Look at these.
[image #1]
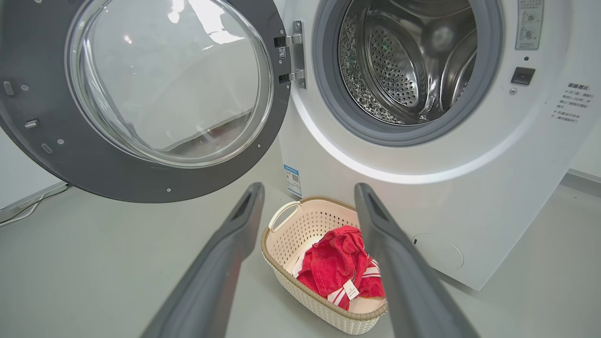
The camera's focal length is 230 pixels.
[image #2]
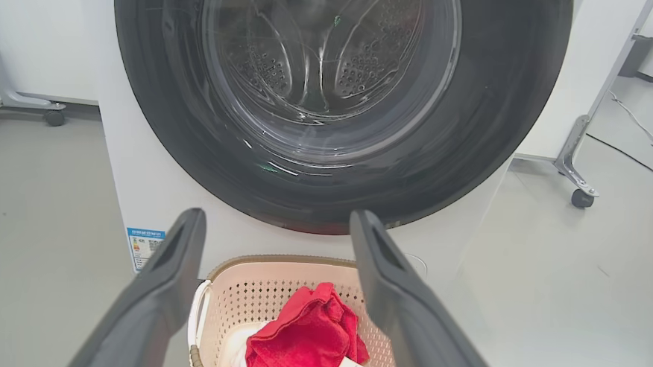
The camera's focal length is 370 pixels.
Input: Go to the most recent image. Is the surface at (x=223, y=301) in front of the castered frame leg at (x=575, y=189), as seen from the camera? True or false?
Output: true
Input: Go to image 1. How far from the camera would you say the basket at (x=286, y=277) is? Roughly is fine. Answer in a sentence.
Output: The photo places the basket at (x=286, y=277) at a depth of 18 in.
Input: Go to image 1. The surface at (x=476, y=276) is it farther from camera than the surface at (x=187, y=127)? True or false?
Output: true
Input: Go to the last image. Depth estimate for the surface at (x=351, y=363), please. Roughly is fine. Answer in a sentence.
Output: The camera depth at the surface at (x=351, y=363) is 19 in.
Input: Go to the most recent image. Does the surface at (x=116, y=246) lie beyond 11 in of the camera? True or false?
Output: true
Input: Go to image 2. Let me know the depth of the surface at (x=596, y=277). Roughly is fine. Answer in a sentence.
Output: The z-distance from the camera to the surface at (x=596, y=277) is 35 in.
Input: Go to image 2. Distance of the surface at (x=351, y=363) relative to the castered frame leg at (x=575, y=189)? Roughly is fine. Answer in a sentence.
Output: From the castered frame leg at (x=575, y=189) to the surface at (x=351, y=363) it is 43 in.
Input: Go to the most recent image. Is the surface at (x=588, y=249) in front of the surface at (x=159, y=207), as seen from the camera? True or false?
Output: false
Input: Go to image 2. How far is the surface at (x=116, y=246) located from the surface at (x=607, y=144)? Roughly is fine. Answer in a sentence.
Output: The Euclidean distance from the surface at (x=116, y=246) to the surface at (x=607, y=144) measures 75 in.
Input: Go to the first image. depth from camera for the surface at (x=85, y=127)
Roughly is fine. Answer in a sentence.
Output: The camera depth at the surface at (x=85, y=127) is 12 in.
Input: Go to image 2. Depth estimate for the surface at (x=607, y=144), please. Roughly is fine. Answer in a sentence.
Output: From the look of it, the surface at (x=607, y=144) is 64 in from the camera.
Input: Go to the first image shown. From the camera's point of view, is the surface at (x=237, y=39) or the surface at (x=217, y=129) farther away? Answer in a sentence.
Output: Between the surface at (x=217, y=129) and the surface at (x=237, y=39), the more distant from the lens is the surface at (x=217, y=129).
